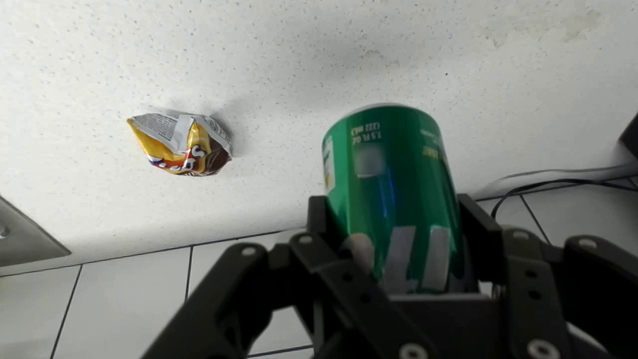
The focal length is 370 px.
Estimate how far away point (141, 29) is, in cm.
35.3
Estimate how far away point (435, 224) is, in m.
0.126
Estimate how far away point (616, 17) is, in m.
0.403
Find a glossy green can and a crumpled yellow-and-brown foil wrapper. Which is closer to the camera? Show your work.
Glossy green can: at (394, 155), depth ≈ 13.9 cm
Crumpled yellow-and-brown foil wrapper: at (185, 145), depth ≈ 39.8 cm
Compare the depths: 13.9 < 39.8
Closer: glossy green can
